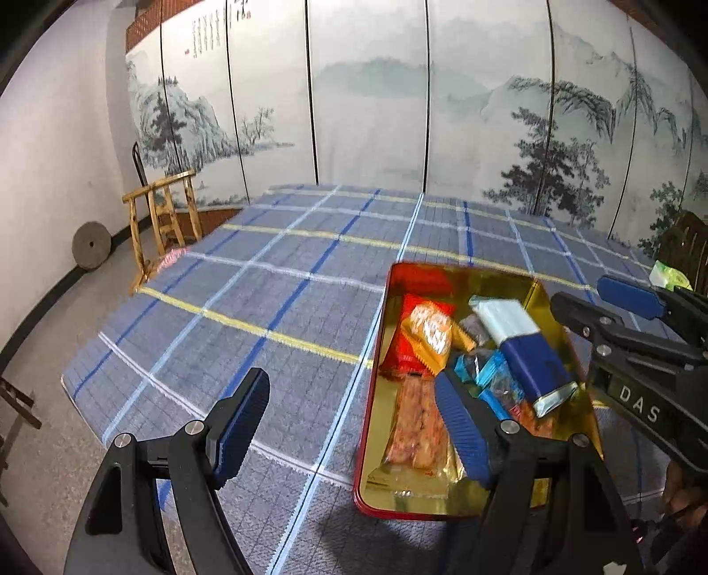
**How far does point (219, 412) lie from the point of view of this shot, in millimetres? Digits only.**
78

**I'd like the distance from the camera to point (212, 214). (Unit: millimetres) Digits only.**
1543

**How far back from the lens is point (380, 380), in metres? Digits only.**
0.229

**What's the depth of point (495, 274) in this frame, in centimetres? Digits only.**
26.8

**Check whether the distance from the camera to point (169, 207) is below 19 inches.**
no

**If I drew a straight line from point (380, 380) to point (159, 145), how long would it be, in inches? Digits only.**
78.8

